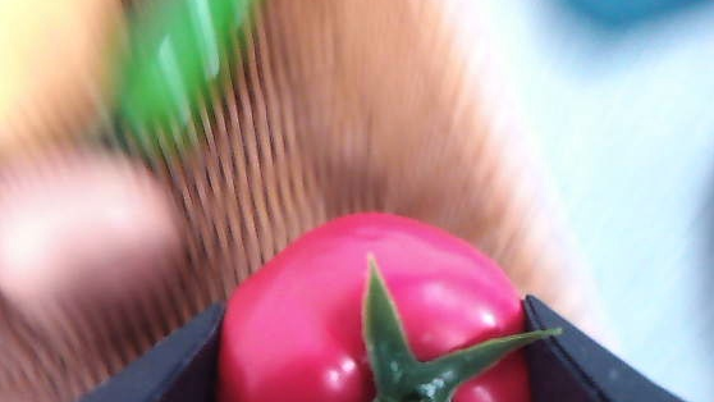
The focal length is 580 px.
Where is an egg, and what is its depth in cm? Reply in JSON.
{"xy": [73, 233], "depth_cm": 17.7}
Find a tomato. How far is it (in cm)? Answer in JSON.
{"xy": [297, 362], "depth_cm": 10.6}
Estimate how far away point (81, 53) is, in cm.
18.8
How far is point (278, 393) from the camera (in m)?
0.105
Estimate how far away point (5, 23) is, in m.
0.170
